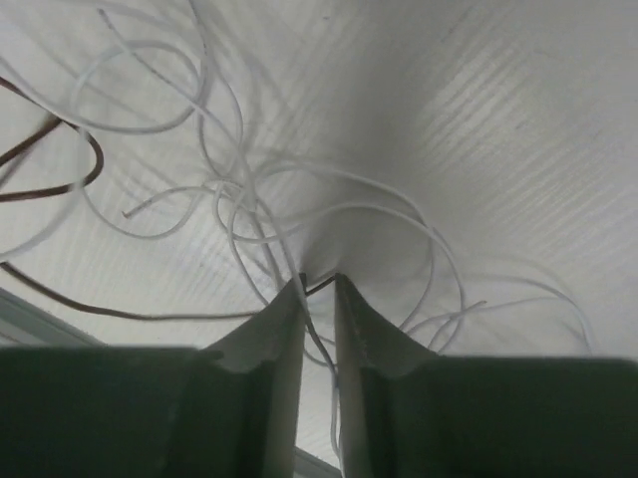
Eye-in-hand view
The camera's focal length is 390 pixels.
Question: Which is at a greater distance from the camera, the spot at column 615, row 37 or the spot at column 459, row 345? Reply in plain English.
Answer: Looking at the spot at column 615, row 37 and the spot at column 459, row 345, the one further back is the spot at column 459, row 345.

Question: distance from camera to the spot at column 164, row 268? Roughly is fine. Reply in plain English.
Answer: Looking through the camera, the spot at column 164, row 268 is about 6 inches away.

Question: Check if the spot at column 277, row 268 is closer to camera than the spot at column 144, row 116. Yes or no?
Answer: No.

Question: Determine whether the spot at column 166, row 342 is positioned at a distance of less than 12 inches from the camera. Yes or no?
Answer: Yes.

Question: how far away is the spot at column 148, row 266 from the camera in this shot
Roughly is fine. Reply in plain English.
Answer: The z-distance from the camera to the spot at column 148, row 266 is 6 inches.

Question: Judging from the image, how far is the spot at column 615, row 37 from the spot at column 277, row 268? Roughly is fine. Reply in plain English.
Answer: The spot at column 615, row 37 and the spot at column 277, row 268 are 5 inches apart.

